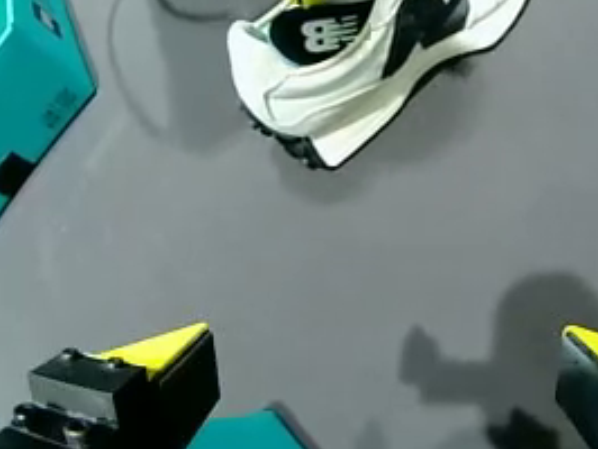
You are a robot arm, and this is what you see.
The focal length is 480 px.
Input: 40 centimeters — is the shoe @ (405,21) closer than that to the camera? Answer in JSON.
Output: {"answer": true}
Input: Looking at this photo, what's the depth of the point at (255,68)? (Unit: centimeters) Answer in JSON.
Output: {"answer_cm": 27.6}
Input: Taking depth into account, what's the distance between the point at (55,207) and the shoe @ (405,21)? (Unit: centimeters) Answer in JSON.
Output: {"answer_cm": 41.8}
